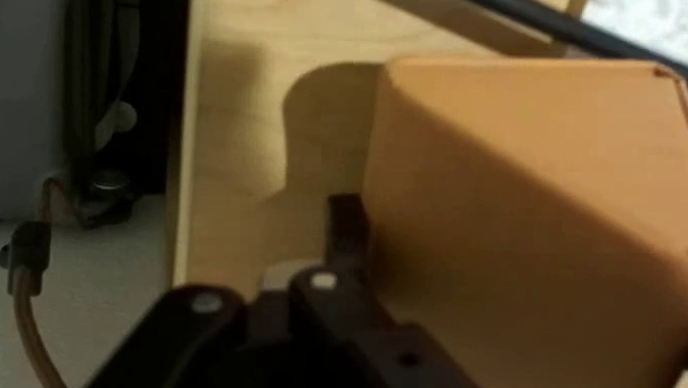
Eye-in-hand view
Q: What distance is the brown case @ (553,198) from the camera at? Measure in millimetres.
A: 119 millimetres or so.
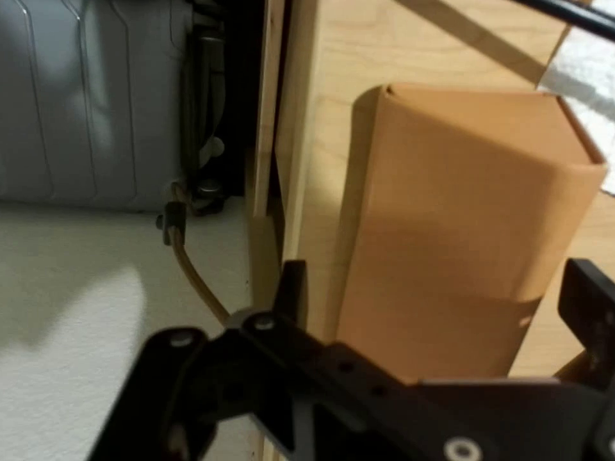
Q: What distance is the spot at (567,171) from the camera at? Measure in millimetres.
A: 121 millimetres or so.
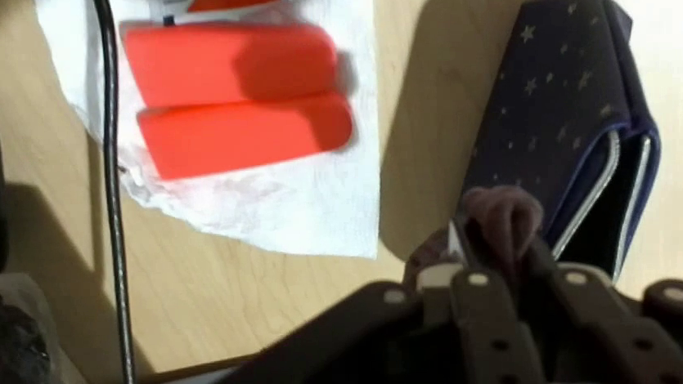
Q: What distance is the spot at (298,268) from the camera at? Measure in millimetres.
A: 411 millimetres or so.
